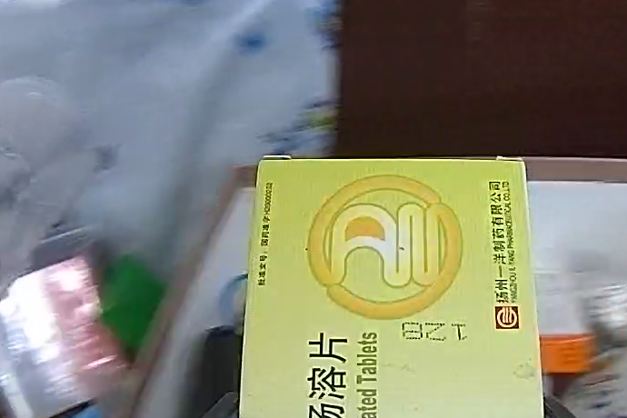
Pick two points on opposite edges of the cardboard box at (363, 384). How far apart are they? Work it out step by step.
True span ~ 5.8 cm
Opposite edges: (240, 383), (540, 386)
Span in pixels = sqrt((540 - 240)**2 + (386 - 383)**2) = 300 px
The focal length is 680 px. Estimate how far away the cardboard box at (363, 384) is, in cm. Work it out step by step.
Distance from the camera = focal length * true span / span in pixels = 680 * 5.8 / 300 = 13.1 cm
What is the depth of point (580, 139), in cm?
41.7
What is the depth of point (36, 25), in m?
0.365
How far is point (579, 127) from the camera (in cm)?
41.3
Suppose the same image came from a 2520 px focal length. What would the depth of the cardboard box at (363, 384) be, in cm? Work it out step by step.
Distance from the camera = focal length * true span / span in pixels = 2520 * 5.8 / 300 = 48.7 cm
